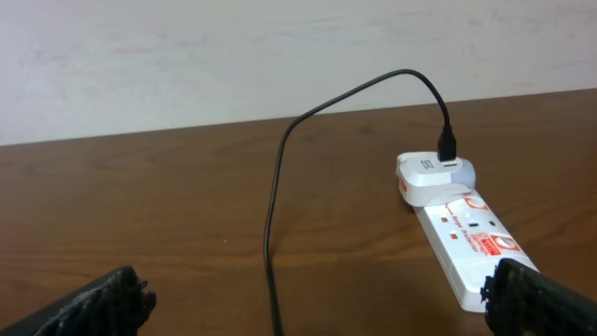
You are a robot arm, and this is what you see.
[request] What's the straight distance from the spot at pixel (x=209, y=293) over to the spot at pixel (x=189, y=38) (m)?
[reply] 0.409 m.
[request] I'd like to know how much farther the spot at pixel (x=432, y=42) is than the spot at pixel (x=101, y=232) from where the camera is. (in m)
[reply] 0.160 m.
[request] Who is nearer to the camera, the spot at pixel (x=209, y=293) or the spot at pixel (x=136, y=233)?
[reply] The spot at pixel (x=209, y=293).
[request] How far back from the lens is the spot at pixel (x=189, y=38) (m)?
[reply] 0.552 m.
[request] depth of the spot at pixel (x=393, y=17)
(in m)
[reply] 0.540 m.
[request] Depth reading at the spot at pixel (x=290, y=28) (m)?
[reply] 0.547 m.
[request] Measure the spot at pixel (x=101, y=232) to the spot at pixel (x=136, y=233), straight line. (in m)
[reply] 0.044 m.
